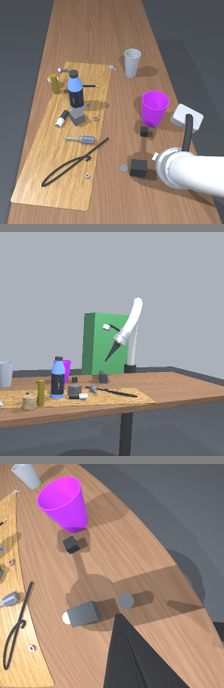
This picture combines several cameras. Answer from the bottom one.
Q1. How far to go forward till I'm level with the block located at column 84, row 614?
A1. I'd say 6.1 centimetres.

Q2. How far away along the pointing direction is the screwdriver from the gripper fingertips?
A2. 12.3 centimetres or so.

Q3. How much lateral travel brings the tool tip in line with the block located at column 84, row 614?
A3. 4.4 centimetres left, roughly.

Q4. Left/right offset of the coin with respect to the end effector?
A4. Approximately 8.3 centimetres left.

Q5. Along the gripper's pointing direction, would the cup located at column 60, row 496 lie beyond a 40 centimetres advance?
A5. No.

